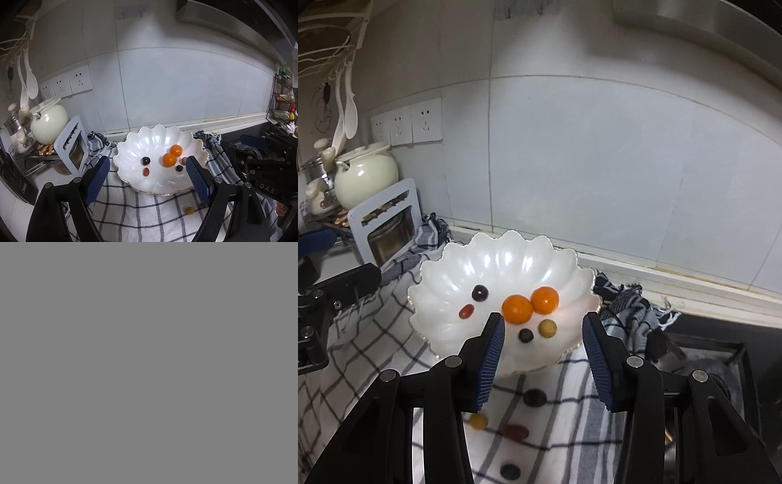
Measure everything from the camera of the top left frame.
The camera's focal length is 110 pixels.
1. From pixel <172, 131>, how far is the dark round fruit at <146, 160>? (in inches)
6.3 inches
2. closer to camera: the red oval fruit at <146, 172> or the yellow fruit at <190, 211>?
The yellow fruit
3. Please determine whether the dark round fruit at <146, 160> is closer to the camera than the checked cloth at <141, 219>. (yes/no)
No
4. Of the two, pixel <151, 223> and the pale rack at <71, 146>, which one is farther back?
The pale rack at <71, 146>
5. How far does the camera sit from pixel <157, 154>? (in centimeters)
40.3 centimeters
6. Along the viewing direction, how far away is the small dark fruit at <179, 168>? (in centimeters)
32.7 centimeters
